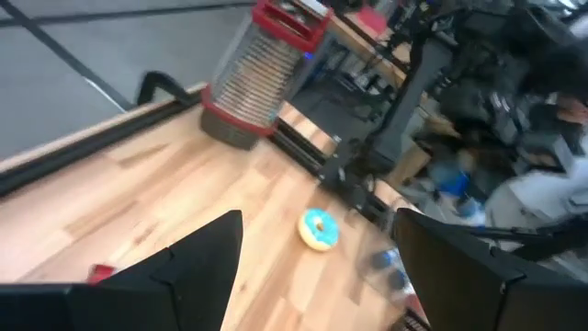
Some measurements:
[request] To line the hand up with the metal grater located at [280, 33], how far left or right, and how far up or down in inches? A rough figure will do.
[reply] Left by 1 inch, then up by 4 inches
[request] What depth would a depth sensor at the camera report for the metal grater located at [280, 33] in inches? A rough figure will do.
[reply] 18 inches
